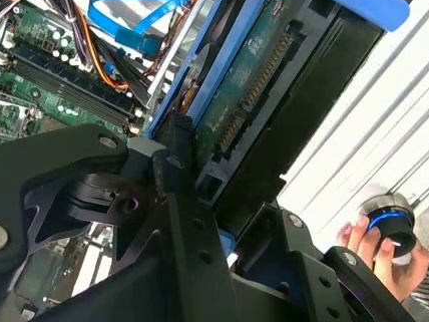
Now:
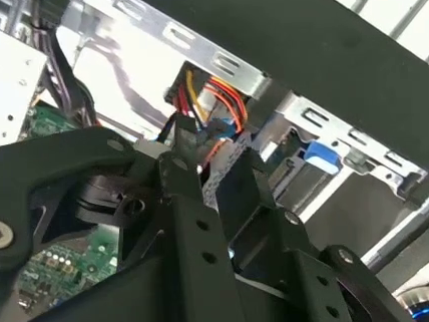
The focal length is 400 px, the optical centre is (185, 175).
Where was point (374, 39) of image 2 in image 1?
out of view
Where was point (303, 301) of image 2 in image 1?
on the gripper
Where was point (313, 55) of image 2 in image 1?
out of view
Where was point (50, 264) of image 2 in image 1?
hidden
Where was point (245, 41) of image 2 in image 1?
out of view
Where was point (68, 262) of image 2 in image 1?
hidden
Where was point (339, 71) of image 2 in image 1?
out of view
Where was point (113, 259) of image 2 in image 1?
hidden
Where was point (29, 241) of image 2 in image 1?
on the gripper
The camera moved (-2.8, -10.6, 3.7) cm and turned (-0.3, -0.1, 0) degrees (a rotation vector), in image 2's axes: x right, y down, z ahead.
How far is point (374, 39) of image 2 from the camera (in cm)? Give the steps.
In image 1: out of view, so can't triangulate
Depth by eye ≈ 15.1 cm
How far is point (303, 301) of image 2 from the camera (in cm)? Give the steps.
In image 1: it moves with the camera, so can't triangulate
Depth by eye ≈ 8.5 cm
